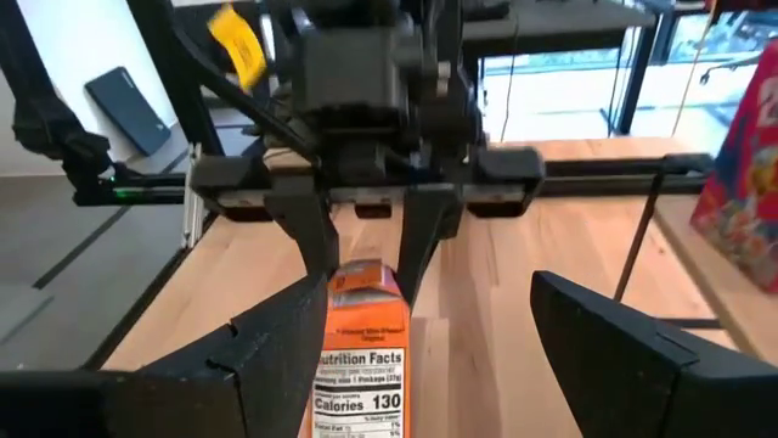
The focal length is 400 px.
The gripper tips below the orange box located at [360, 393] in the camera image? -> No.
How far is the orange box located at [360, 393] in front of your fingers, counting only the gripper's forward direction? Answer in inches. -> About 0.8 inches along the axis.
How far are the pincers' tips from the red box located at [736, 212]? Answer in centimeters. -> The fingertips are 24.4 centimeters from the red box located at [736, 212].
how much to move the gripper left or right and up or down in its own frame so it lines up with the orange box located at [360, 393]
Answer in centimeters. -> The in-plane displacement from the gripper axis to the orange box located at [360, 393] amounts to 2.4 centimeters to the left and 5.8 centimeters down.
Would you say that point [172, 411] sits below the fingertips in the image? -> Yes.
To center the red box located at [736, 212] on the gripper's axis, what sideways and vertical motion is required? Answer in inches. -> Aligning the claw with the red box located at [736, 212] in the tool frame takes 7.9 inches to the right and 1.0 inches down.
